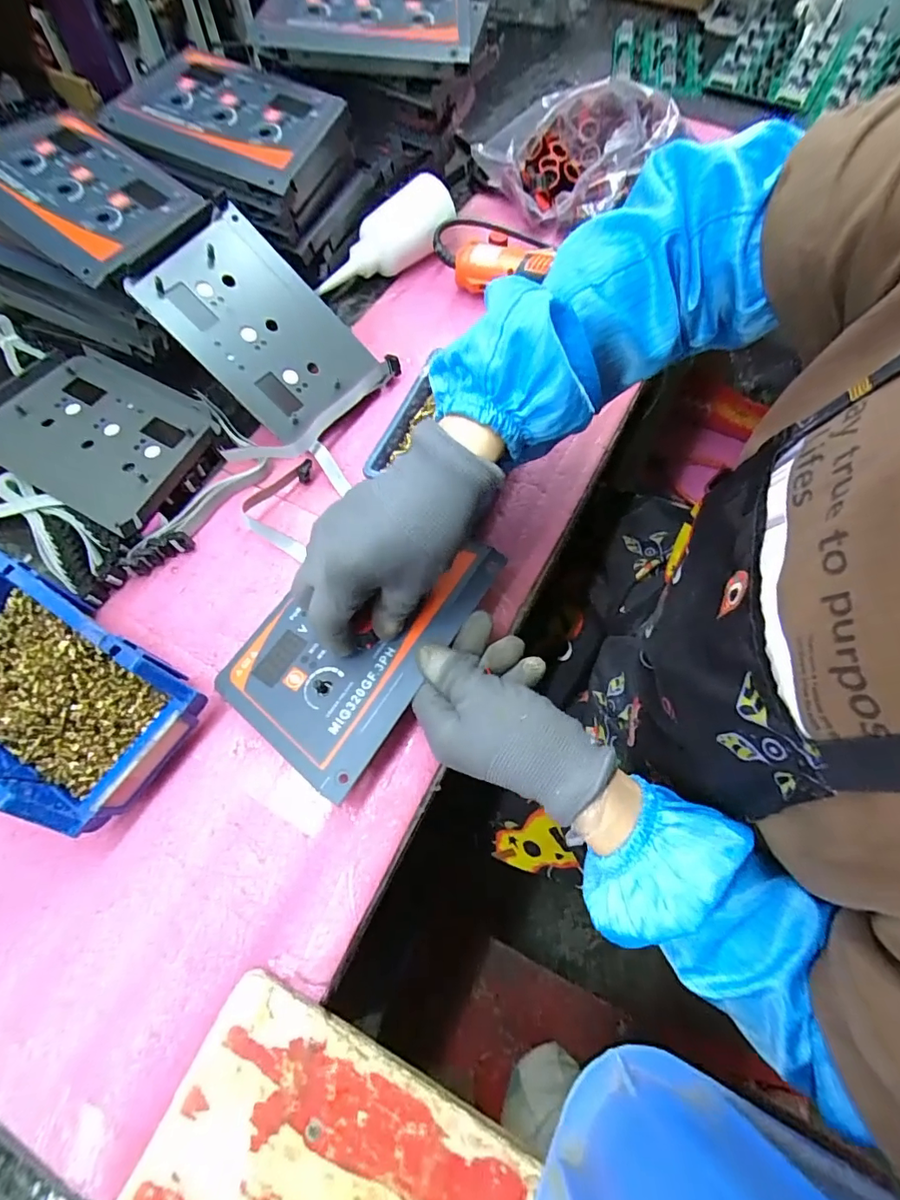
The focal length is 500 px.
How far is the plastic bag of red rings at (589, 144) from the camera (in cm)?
54.6
